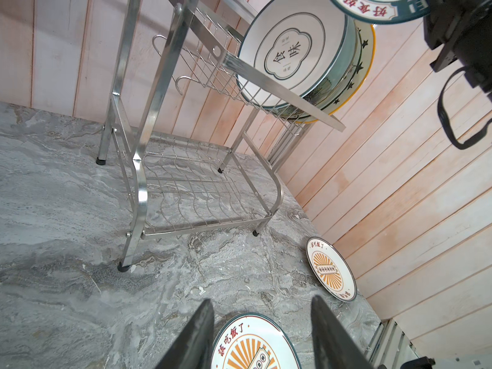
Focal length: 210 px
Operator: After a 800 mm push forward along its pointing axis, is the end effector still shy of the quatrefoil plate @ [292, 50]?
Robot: no
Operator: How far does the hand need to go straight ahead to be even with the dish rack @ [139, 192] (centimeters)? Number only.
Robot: 16.7
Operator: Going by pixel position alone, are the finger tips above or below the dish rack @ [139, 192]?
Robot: below
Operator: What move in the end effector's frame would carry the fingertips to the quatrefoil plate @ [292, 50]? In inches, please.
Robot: 1.9 right, 4.9 up, 13.6 forward
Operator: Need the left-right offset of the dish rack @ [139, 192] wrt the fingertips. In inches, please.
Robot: 6.1 left
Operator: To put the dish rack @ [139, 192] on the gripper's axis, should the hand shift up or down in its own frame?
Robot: down
